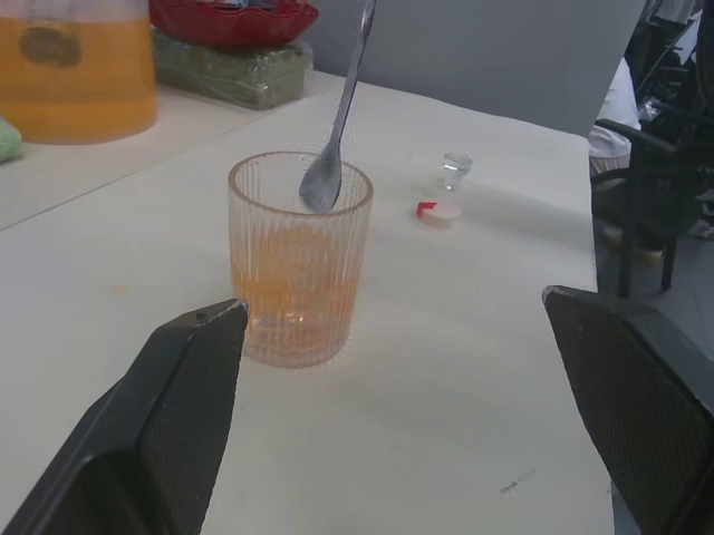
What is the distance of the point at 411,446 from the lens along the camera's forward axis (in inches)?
8.11

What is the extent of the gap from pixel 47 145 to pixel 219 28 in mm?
217

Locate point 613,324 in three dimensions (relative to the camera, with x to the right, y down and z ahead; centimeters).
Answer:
(4.5, 1.1, 7.6)

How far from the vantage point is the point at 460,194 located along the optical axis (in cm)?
43.7

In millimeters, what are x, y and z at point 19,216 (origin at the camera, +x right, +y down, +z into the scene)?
(-242, -34, 316)

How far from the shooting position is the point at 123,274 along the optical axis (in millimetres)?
278

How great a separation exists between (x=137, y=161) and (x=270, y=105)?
19.6cm

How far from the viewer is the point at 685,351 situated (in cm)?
6.6

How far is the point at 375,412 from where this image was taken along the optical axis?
0.221m

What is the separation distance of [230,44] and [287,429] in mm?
462

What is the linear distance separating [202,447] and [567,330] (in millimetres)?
74

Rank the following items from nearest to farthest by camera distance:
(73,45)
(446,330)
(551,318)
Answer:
1. (551,318)
2. (446,330)
3. (73,45)

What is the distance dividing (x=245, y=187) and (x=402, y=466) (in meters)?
0.149

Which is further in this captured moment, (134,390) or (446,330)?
(446,330)

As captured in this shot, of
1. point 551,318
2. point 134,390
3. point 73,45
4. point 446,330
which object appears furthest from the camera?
point 73,45

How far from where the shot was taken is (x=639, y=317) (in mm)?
74

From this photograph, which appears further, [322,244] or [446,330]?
[446,330]

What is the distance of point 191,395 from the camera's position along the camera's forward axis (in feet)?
0.227

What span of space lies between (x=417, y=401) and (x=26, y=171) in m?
0.376

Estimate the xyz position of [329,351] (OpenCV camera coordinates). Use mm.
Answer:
(-13, 46, 234)

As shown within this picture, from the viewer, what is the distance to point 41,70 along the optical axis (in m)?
0.368

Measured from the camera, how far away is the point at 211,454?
0.251 ft

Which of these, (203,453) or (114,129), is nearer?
(203,453)
